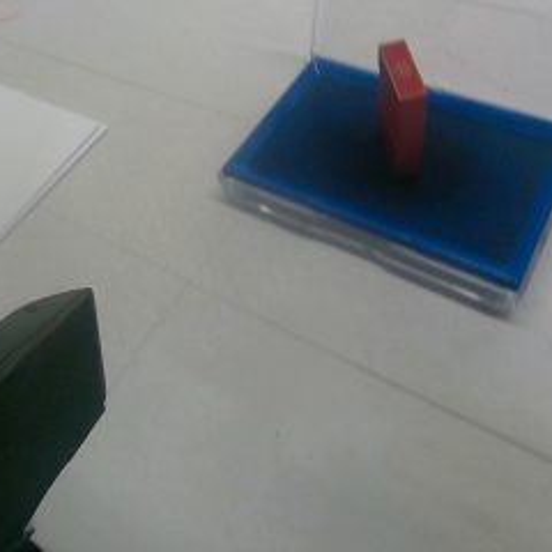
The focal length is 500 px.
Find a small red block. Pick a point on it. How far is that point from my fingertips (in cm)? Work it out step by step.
Where the fingertips would meet: at (342, 304), depth ≈ 11.2 cm
Small red block: at (403, 104), depth ≈ 17.8 cm
Forward = object depth - fingertip depth = 17.8 - 11.2 = 6.6 cm
Right of the fingertips ≈ 2.7 cm
Down from the fingertips ≈ -6.7 cm
Total distance = sqrt(forward^2 + right^2 + down^2) = sqrt(6.6^2 + 2.7^2 + (-6.7)^2) = 9.8 cm
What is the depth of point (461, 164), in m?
0.209
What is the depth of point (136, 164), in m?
0.255
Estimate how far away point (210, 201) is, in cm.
23.6
